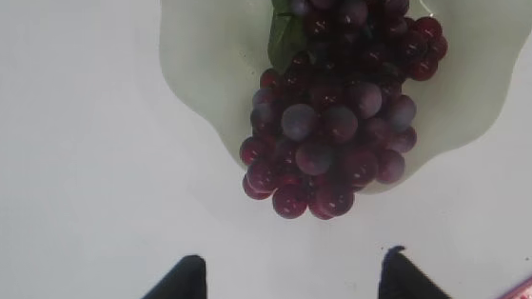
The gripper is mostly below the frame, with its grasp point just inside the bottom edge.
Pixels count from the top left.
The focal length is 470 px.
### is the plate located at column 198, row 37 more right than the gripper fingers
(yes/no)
No.

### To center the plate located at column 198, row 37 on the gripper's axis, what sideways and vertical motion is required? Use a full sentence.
Aligning the claw with the plate located at column 198, row 37 in the gripper's own frame takes 5.6 cm left and 4.2 cm up.

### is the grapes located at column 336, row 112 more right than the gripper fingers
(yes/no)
Yes.

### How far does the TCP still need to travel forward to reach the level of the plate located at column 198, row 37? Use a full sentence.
Counting only the direction the gripper points, the plate located at column 198, row 37 is ahead of the jaw tips by 19.4 cm.

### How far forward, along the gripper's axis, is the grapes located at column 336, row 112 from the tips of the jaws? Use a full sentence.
The remaining forward travel before the fingers are even with the grapes located at column 336, row 112 is 11.9 cm.

